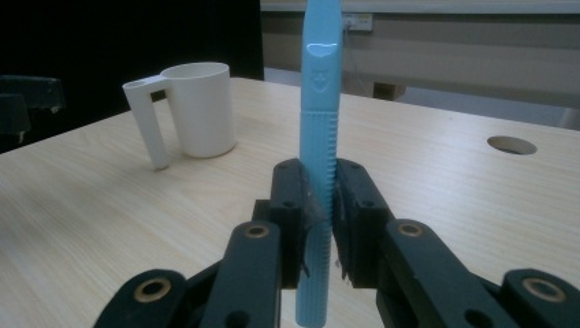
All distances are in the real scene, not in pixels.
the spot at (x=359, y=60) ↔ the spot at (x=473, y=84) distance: 60.0 centimeters
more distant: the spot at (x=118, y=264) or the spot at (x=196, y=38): the spot at (x=196, y=38)
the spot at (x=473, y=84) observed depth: 144.1 centimeters
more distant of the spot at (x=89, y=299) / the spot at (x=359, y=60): the spot at (x=359, y=60)
